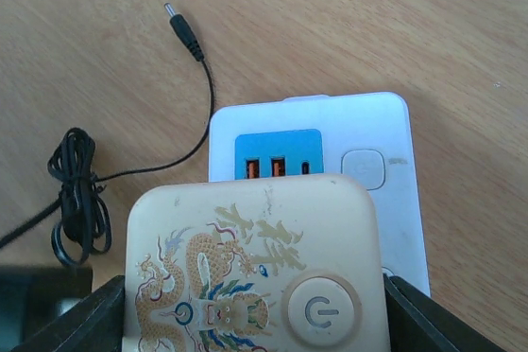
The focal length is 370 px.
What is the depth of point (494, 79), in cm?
16.3
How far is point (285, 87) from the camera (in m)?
0.18
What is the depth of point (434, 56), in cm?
17.1
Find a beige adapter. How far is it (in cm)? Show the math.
Location: (240, 254)
Edges: (125, 284), (383, 284)
Span in pixels = 383 - 125 = 258 px
Actual span ≈ 5.4 cm
Distance = focal length × actual span / span in pixels = 370 × 5.4 / 258 = 7.7 cm
